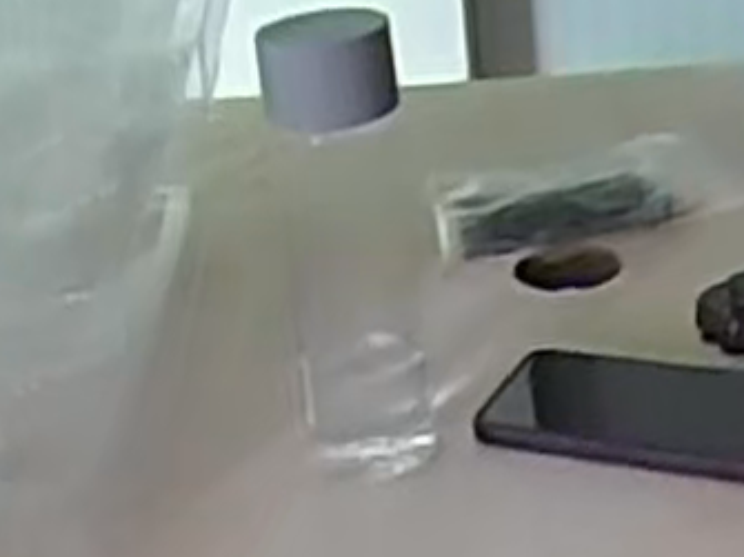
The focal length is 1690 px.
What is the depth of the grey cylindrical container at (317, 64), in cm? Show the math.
Edge pixels: (257, 69), (397, 69)
True span: about 5.6 cm
Span in the image = 397 - 257 = 140 px
Depth = focal length * true span / span in the image = 1690 * 5.6 / 140 = 67.6 cm
